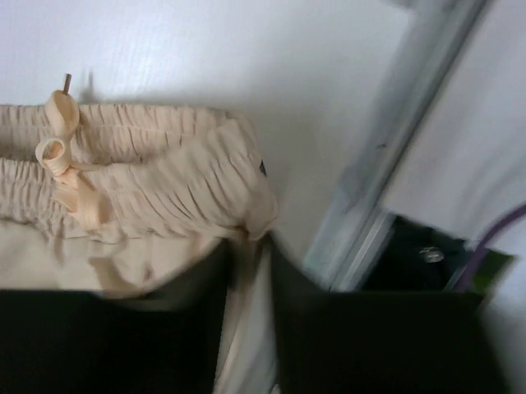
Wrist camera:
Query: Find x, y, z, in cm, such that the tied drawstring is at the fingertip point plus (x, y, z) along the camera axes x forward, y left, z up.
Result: 4.0, 10.6, 2.2
